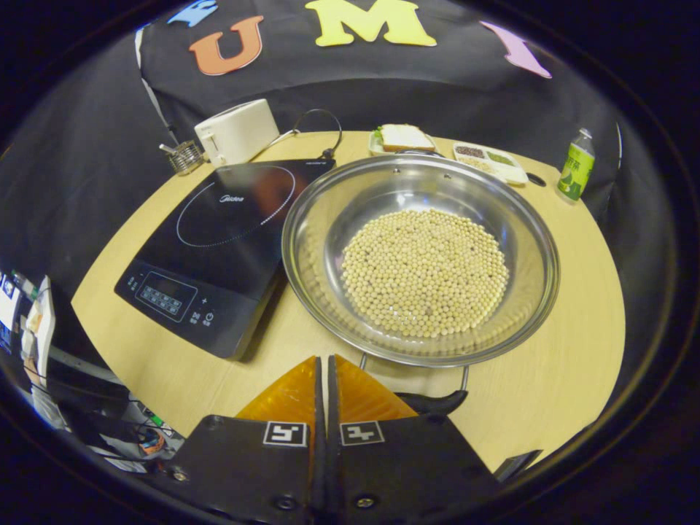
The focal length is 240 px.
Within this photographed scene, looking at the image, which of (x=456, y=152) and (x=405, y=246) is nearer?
(x=405, y=246)

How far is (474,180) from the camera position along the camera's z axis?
0.262 meters

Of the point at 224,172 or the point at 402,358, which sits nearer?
the point at 402,358

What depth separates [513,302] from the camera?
19.0 centimetres

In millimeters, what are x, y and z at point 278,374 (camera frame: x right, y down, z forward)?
(-65, 120, 190)

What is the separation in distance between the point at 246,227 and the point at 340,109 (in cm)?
60.4

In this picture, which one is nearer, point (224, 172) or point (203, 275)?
point (203, 275)

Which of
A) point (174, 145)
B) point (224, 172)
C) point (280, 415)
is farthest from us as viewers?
point (174, 145)

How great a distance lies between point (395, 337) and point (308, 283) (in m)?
0.096

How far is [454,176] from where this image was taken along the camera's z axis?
0.894ft

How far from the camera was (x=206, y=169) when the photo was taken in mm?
505

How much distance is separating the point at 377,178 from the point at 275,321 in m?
0.232

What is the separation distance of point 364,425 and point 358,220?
0.251 m

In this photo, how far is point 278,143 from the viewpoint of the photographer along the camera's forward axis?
56.5 centimetres

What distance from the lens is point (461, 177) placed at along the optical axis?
269mm

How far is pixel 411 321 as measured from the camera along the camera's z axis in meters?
0.207

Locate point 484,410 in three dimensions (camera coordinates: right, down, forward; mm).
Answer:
(133, 153, 148)

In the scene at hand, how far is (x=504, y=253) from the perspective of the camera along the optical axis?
239mm

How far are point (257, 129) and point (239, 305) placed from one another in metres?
0.535

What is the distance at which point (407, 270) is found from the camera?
0.243 metres

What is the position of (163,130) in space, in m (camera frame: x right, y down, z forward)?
(-0.623, -0.539, 0.490)

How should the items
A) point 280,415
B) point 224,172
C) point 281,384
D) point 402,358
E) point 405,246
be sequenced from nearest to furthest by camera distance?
point 280,415 → point 281,384 → point 402,358 → point 405,246 → point 224,172

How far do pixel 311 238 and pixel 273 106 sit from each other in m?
0.664
